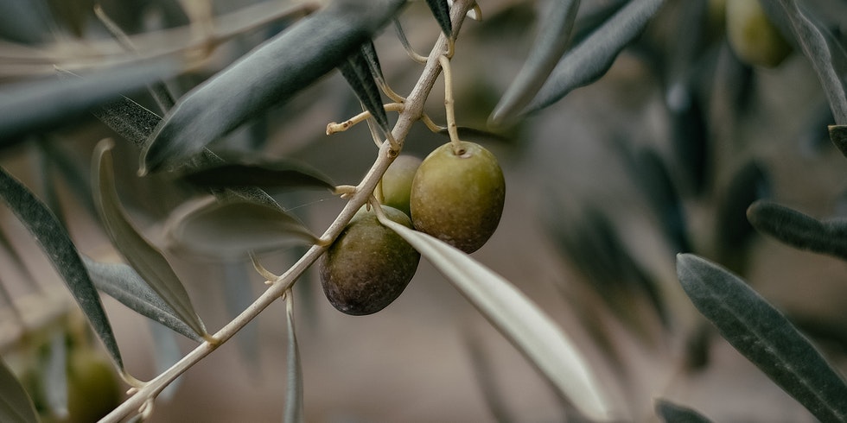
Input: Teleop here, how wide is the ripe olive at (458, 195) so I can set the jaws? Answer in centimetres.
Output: Approximately 1.8 centimetres.
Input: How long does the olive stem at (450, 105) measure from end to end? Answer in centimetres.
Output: Approximately 1.9 centimetres.
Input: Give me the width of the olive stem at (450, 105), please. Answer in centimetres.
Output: Approximately 0.2 centimetres.
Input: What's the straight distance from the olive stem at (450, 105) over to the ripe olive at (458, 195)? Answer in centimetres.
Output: Approximately 1.9 centimetres.
